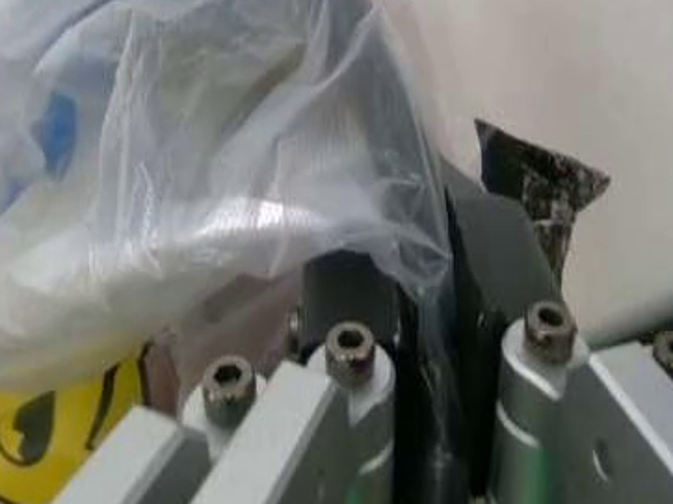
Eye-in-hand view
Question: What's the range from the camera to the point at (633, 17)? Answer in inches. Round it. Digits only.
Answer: 16

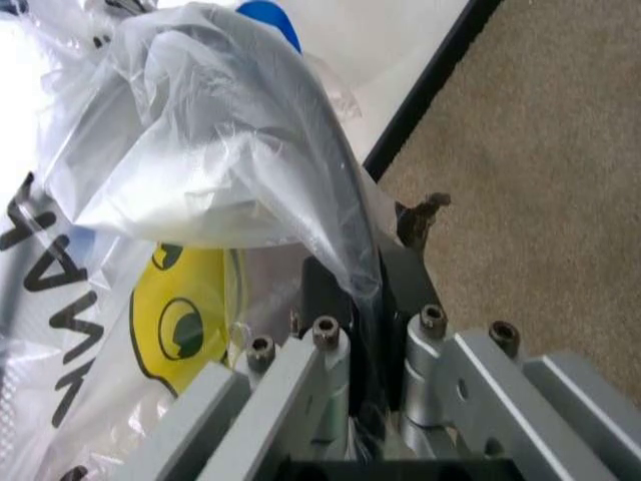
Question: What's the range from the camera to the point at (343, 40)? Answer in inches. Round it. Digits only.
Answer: 18

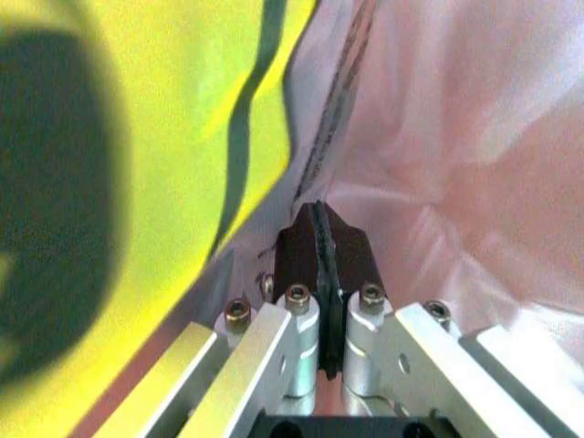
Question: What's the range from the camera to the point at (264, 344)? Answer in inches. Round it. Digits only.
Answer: 3

